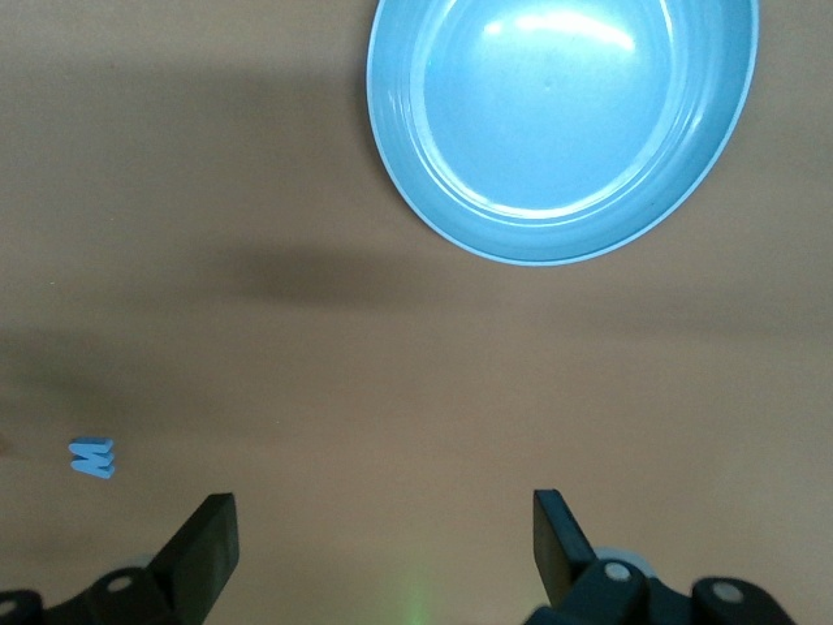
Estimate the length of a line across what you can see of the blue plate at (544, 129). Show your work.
Real size ≈ 19.0 cm
Edges: (374, 132), (730, 132)
Apparent size = 730 − 374 = 356 px
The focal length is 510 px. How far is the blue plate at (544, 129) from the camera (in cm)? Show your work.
Depth = focal length × real size ÷ apparent size = 510 × 19.0 ÷ 356 = 27.2 cm
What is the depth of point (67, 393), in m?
0.388
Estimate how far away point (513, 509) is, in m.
0.437
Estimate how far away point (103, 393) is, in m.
0.387
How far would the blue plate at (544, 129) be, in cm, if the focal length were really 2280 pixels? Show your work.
Depth = focal length × real size ÷ apparent size = 2280 × 19.0 ÷ 356 = 121.7 cm
